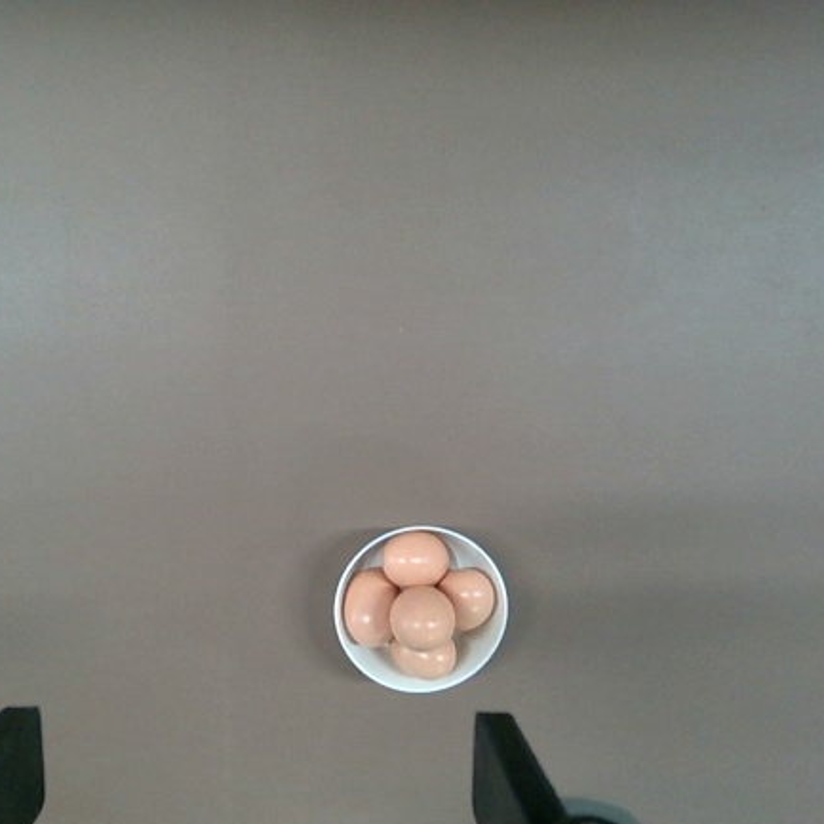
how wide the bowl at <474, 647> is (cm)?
roughly 11.9 centimeters
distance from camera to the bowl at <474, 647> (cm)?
roughly 51.6 centimeters
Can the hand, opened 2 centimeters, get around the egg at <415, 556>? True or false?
false
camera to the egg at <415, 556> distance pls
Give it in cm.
roughly 49.7 centimeters
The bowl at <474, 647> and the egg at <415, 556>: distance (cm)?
roughly 8.2 centimeters
